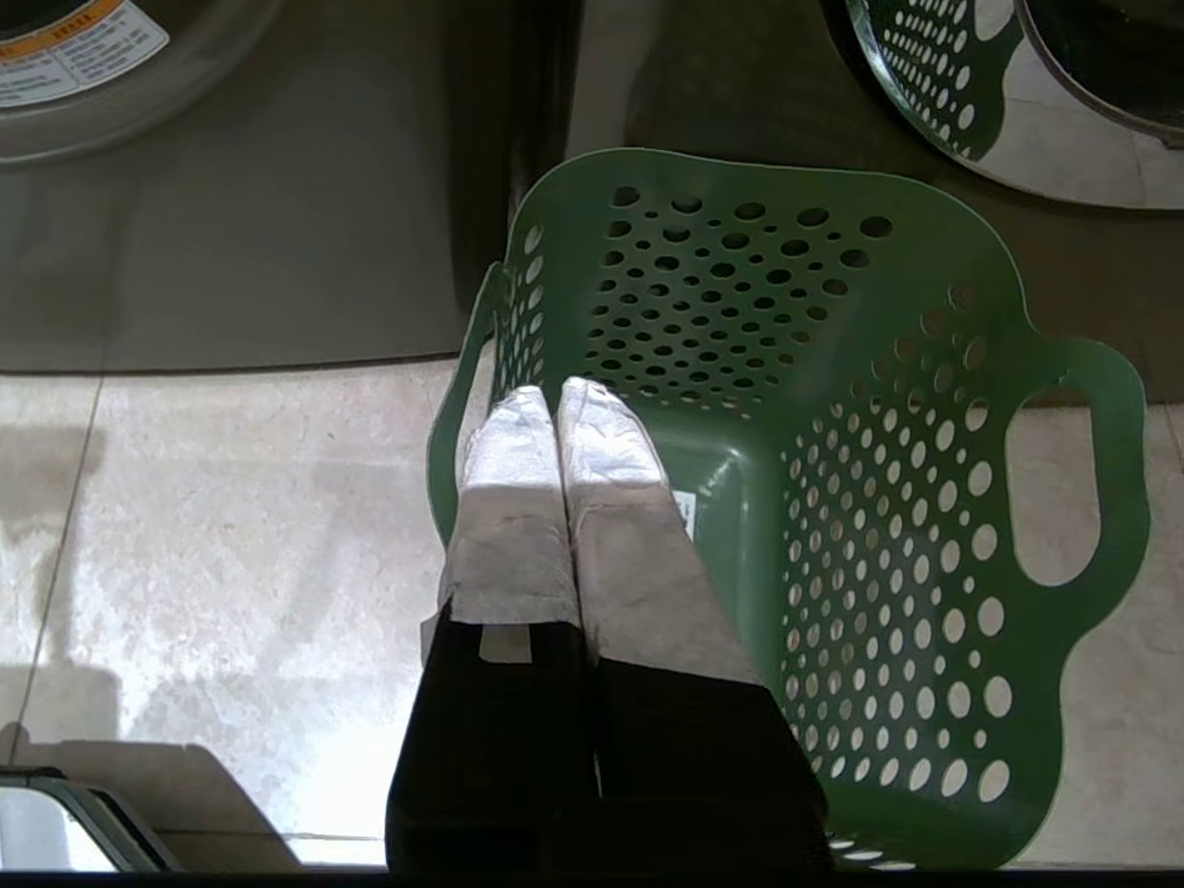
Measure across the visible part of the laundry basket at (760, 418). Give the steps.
Physical size ≈ 34.7 cm
Edge pixels: (512, 222), (1067, 660)
Size in pixels = √((1067 − 512)² + (660 − 222)²) = 707 px
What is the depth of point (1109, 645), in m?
0.665
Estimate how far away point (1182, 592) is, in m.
0.682
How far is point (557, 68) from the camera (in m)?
0.470
